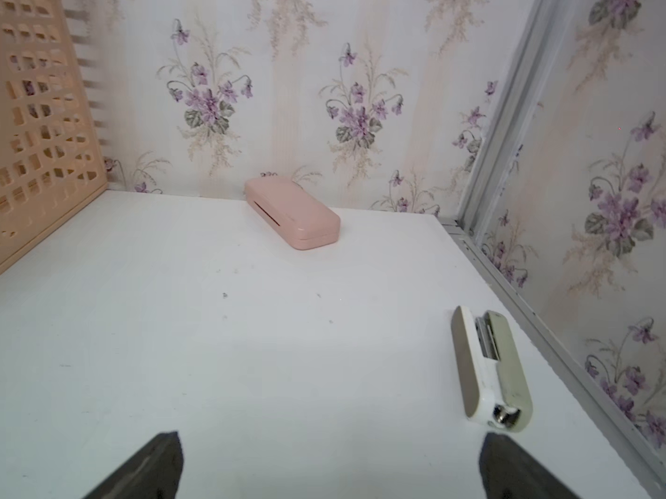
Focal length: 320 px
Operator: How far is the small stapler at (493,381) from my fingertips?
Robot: 18.7 cm
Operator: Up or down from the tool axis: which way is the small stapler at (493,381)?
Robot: down
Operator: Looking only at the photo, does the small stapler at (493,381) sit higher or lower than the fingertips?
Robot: higher
